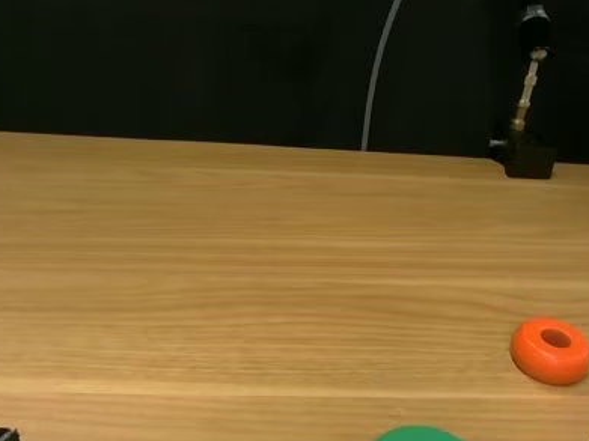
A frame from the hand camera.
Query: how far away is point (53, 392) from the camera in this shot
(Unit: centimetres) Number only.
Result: 29.3
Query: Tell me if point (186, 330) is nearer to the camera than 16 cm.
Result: no
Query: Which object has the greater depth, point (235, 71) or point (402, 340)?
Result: point (235, 71)
